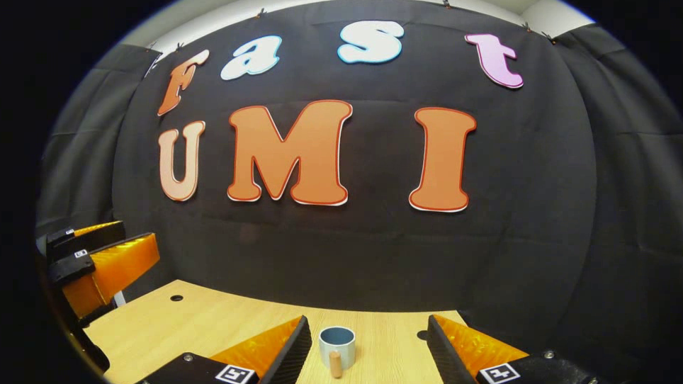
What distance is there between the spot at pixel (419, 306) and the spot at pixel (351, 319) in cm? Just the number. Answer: 23.1
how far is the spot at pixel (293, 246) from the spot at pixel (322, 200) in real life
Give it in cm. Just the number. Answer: 18.0
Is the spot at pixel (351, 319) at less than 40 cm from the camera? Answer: No
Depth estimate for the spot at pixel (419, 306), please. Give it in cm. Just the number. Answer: 61.9
